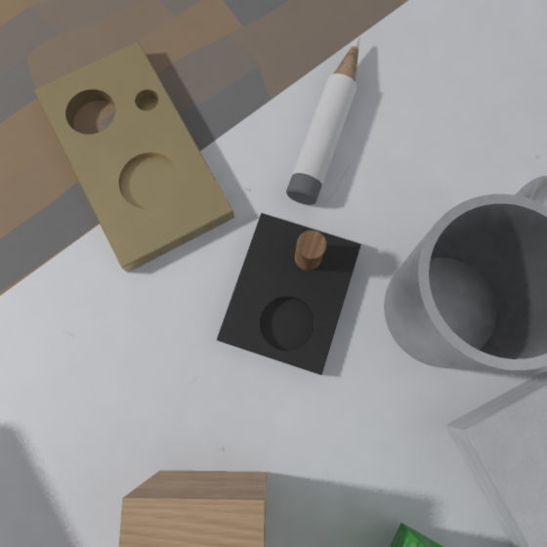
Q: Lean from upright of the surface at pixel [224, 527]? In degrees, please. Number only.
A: 90
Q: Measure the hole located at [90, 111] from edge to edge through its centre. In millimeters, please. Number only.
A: 29
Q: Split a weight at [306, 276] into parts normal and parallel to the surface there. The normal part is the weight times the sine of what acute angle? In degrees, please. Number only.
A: 90
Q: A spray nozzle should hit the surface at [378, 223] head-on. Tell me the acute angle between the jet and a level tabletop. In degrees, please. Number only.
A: 90
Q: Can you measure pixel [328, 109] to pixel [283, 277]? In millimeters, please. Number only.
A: 100
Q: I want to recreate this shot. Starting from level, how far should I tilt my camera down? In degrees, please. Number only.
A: 77
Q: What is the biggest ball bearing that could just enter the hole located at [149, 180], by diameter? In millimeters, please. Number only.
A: 34
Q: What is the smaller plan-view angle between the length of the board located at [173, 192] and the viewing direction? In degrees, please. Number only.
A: 29
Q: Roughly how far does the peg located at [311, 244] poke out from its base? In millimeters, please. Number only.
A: 26
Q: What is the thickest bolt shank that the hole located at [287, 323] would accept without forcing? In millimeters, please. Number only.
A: 29
